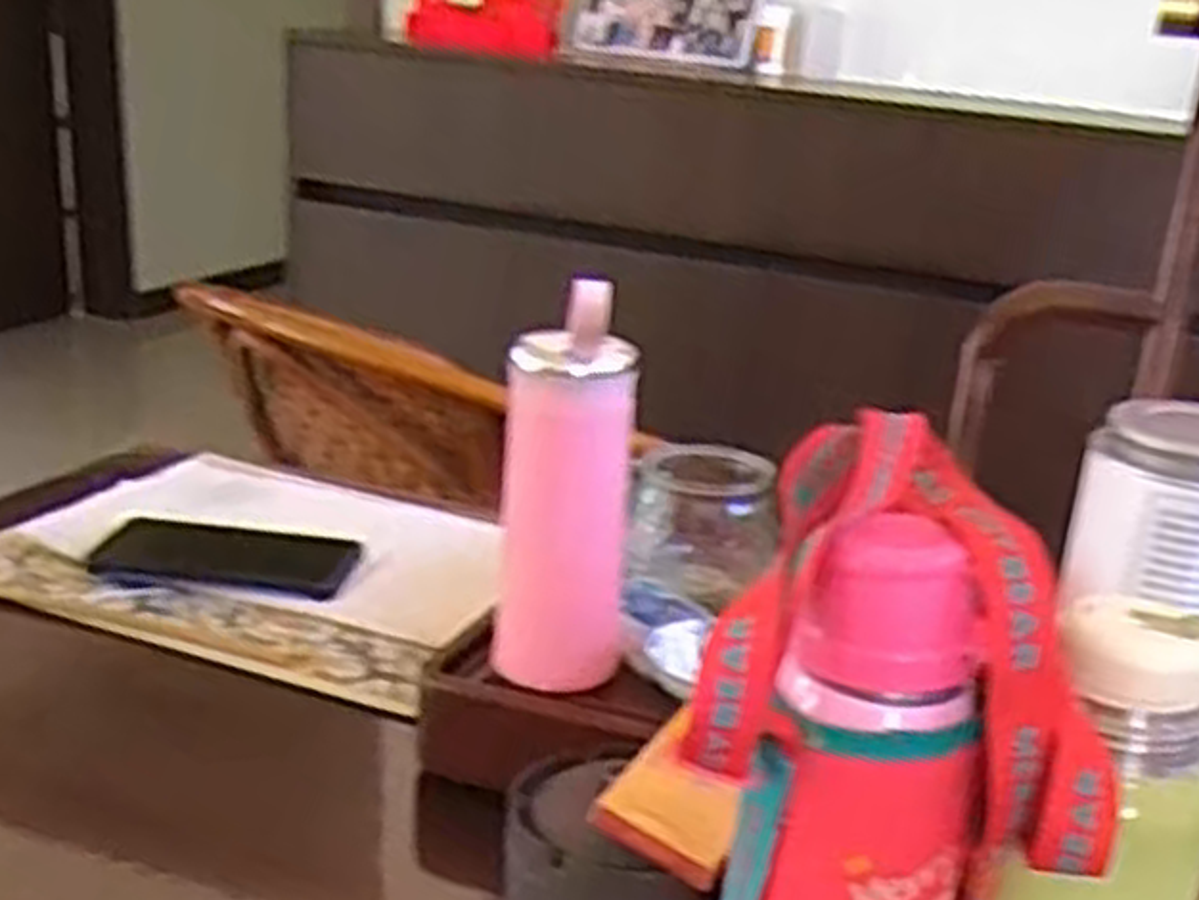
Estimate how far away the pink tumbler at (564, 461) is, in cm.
69.7
